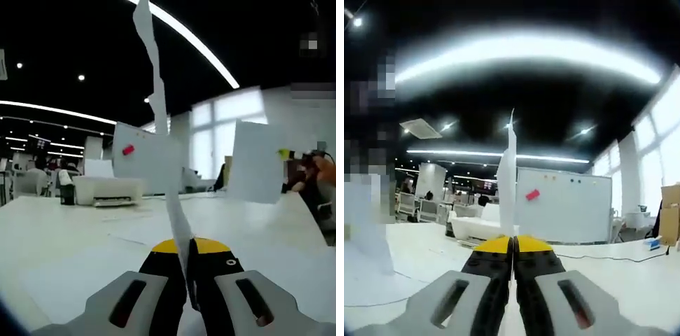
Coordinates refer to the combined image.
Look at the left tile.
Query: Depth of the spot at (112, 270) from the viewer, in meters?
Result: The camera sees the spot at (112, 270) at a depth of 0.17 m.
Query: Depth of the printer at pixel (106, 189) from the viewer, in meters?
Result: The camera sees the printer at pixel (106, 189) at a depth of 0.75 m.
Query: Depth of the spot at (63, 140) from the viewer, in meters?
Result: The camera sees the spot at (63, 140) at a depth of 5.17 m.
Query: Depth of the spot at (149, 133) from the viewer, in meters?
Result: The camera sees the spot at (149, 133) at a depth of 1.41 m.
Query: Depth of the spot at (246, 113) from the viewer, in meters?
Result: The camera sees the spot at (246, 113) at a depth of 2.33 m.
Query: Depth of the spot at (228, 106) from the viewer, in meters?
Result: The camera sees the spot at (228, 106) at a depth of 2.62 m.
